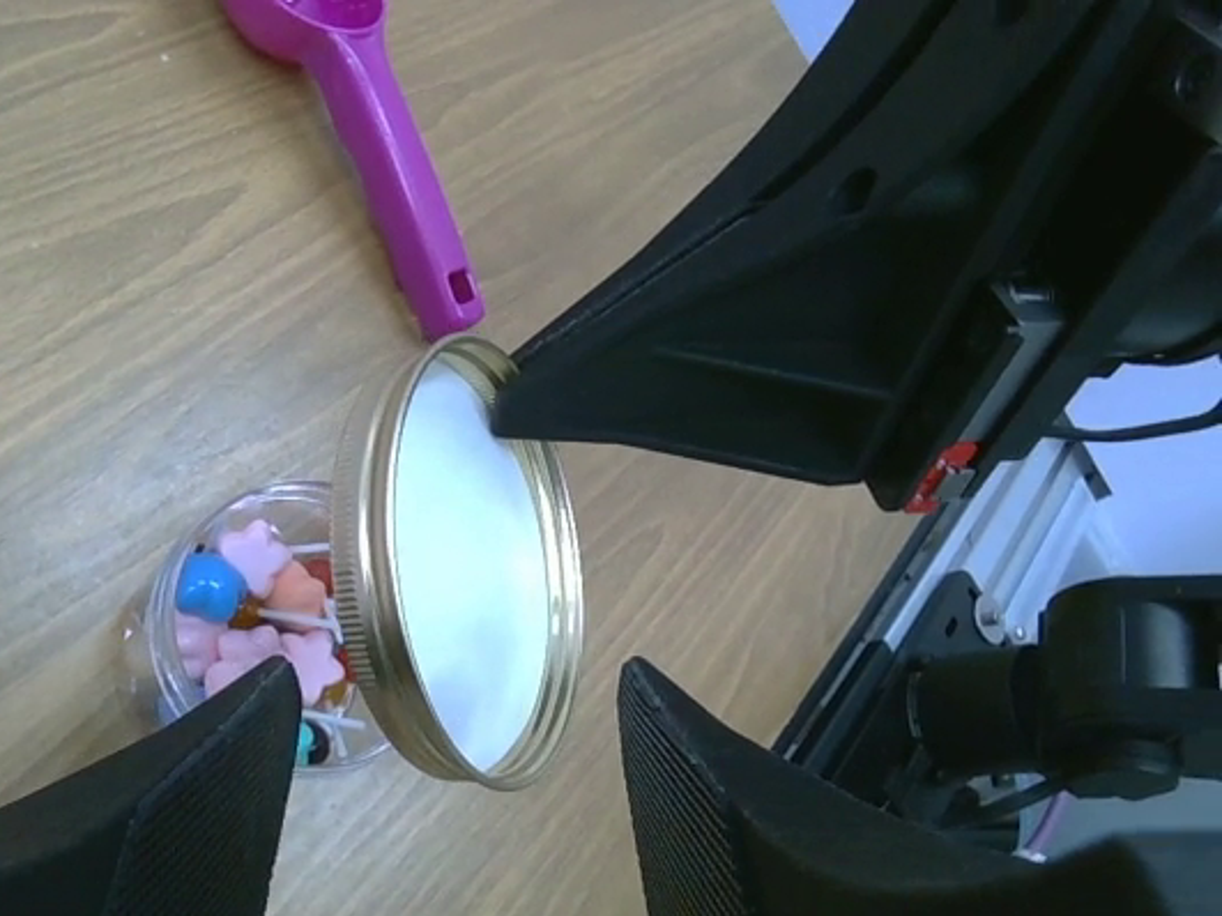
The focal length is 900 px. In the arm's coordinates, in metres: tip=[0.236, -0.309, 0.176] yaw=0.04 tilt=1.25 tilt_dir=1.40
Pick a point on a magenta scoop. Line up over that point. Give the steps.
Magenta scoop: at (325, 35)
Going straight down, the gripper lands at: (421, 687)
Gap right in the picture ≈ 0.008 m, ignoring height (the point only appears left of the landing spot because of the viewpoint)
Gap up in the picture ≈ 0.251 m
Picture right, in the arm's axes = (cos(yaw), sin(yaw)) = (cos(0.04), sin(0.04)) = (0.999, 0.040)
Picture up, in the arm's axes = (-sin(yaw), cos(yaw)) = (-0.040, 0.999)
Move = gap right · picture right + gap up · picture up = 0.008 · (0.999, 0.040) + 0.251 · (-0.040, 0.999) = (-0.002, 0.251) m
Target = tip + move = (0.236, -0.309) + (-0.002, 0.251) = (0.234, -0.058) m
Length of the move = √((-0.002)² + 0.251²) = 0.251 m
Already lined up (within 0.02 m)? 0.251 ≥ 0.02, so no
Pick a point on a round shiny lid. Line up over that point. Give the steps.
Round shiny lid: at (456, 569)
Going straight down, the gripper lands at: (421, 687)
Gap right in the picture ≈ 0.010 m
Gap up in the picture ≈ 0.025 m
Picture right, in the arm's axes = (cos(yaw), sin(yaw)) = (cos(0.04), sin(0.04)) = (0.999, 0.040)
Picture up, in the arm's axes = (-sin(yaw), cos(yaw)) = (-0.040, 0.999)
Move = gap right · picture right + gap up · picture up = 0.010 · (0.999, 0.040) + 0.025 · (-0.040, 0.999) = (0.009, 0.025) m
Target = tip + move = (0.236, -0.309) + (0.009, 0.025) = (0.245, -0.284) m
Length of the move = √(0.009² + 0.025²) = 0.027 m
Already lined up (within 0.02 m)? 0.027 ≥ 0.02, so no
